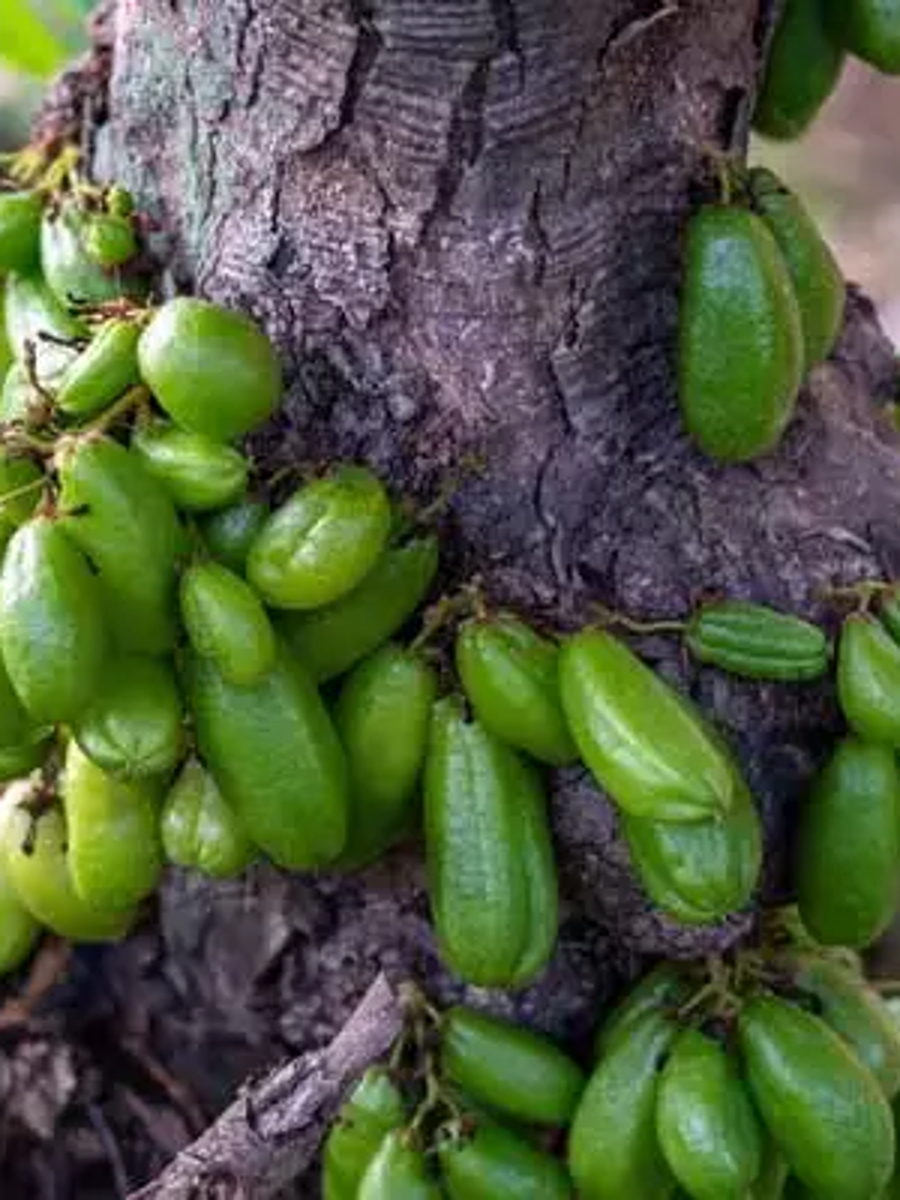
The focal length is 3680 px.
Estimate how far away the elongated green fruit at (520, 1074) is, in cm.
85.6
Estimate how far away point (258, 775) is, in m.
0.806
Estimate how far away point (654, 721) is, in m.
0.802
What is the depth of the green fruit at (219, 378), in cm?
80.8
